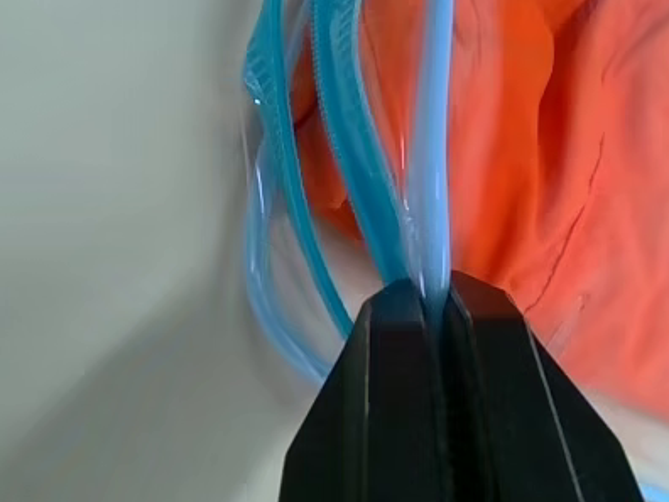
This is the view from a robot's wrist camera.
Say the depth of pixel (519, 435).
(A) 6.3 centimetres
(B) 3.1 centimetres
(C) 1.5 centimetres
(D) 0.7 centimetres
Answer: A
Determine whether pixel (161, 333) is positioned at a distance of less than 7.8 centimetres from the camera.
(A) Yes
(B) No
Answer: B
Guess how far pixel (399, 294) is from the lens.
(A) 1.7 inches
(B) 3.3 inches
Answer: B
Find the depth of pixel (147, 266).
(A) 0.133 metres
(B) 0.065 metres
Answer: A
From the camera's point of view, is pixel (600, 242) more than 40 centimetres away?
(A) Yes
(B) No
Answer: B
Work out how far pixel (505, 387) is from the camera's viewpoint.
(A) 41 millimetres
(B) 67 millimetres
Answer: B
